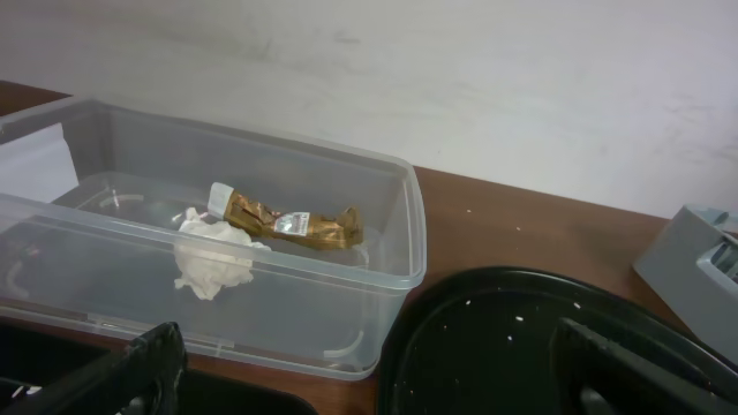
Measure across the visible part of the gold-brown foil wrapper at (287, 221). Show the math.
Real size ≈ 13.7 cm
Edge pixels: (224, 213), (362, 231)
Apparent size = √((362 - 224)² + (231 - 213)²) = 139 px
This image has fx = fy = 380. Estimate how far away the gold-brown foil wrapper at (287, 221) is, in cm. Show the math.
Distance = focal length · real size / apparent size = 380 · 13.7 / 139 = 37.5 cm
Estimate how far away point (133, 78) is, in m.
0.571
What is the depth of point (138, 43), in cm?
54.5
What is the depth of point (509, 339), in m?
0.338
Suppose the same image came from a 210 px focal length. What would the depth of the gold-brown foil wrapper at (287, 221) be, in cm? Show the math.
Distance = focal length · real size / apparent size = 210 · 13.7 / 139 = 20.7 cm
